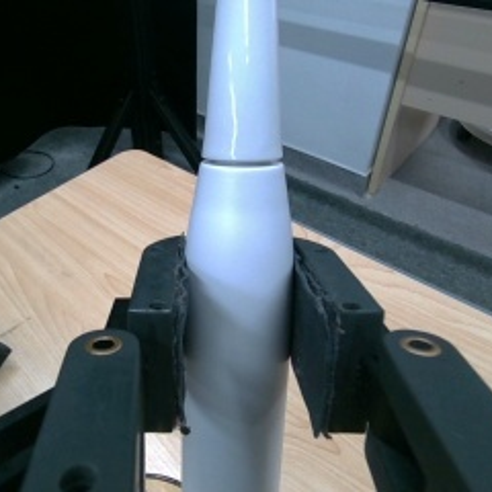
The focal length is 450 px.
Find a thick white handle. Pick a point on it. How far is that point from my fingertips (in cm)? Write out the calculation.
Where the fingertips would meet: pixel (231, 271), depth ~ 11.2 cm
Thick white handle: pixel (238, 308), depth ~ 8.8 cm
Forward = object depth - fingertip depth = 8.8 - 11.2 = -2.4 cm
Right of the fingertips ~ 0.0 cm
Down from the fingertips ~ 0.6 cm
Straight-line distance = sqrt(forward**2 + right**2 + down**2) = sqrt((-2.4)**2 + 0.0**2 + 0.6**2) = 2.5 cm
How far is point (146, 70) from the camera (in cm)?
138.1
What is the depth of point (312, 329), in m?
0.08
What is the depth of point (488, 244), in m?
1.27
